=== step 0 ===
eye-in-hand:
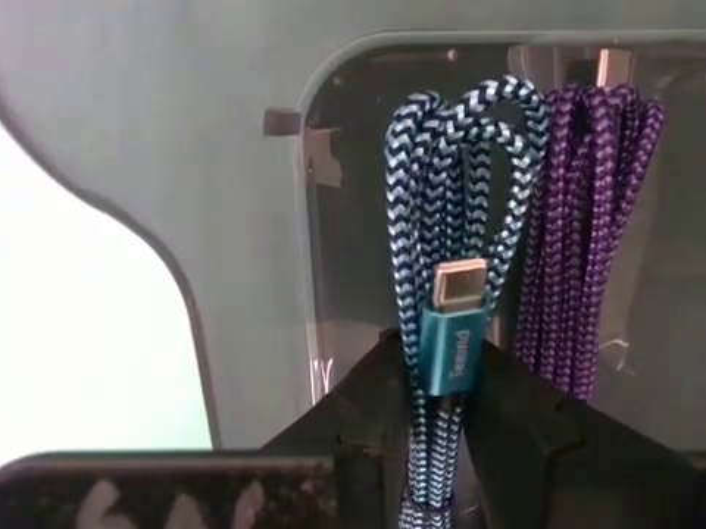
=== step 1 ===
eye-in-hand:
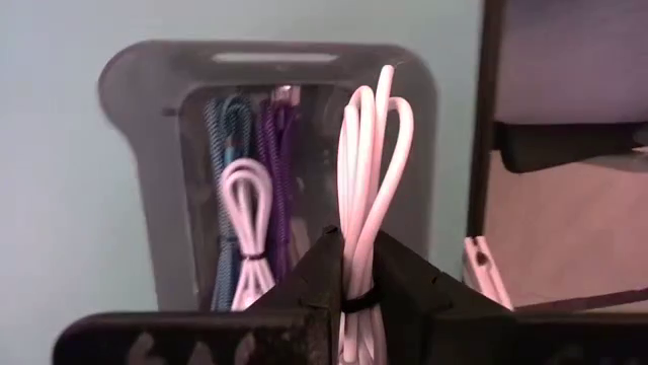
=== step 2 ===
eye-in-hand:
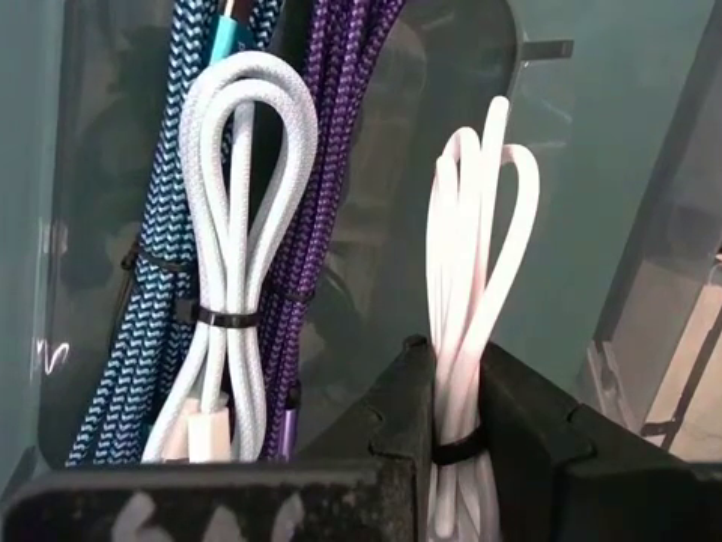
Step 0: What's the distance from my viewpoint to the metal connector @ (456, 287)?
82 millimeters

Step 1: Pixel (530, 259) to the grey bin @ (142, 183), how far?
1470 millimeters

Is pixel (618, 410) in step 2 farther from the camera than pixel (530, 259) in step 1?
no

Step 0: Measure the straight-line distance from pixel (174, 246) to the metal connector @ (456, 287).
70 millimeters

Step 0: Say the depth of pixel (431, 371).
84 millimeters

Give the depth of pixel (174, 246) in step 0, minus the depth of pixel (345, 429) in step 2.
52 millimeters

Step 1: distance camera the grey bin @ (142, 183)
203 millimeters

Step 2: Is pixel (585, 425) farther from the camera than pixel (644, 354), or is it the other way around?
pixel (644, 354)

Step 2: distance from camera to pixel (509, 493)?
78 millimeters

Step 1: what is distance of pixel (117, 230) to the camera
207 millimeters

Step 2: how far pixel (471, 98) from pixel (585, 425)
117 millimeters

